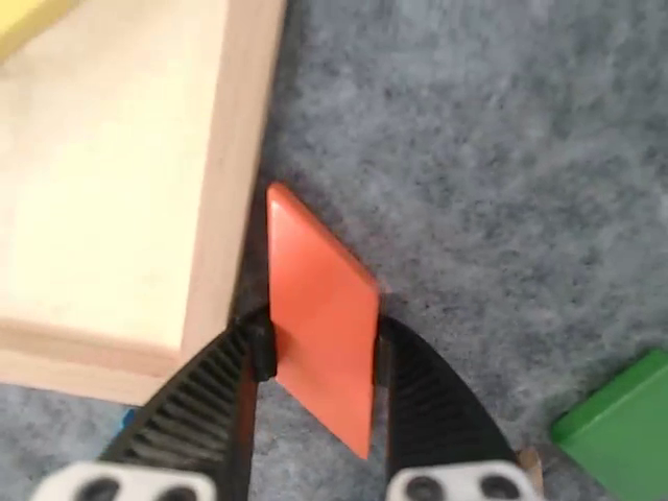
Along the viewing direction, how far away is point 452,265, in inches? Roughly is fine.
The camera is 5in from point 452,265.
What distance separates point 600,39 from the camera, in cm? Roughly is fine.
Approximately 10cm.
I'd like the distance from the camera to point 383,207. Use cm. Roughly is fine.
Its depth is about 12cm.
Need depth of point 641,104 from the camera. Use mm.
105mm or so.
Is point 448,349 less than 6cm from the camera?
no
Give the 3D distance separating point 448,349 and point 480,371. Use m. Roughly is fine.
I get 0.01m.
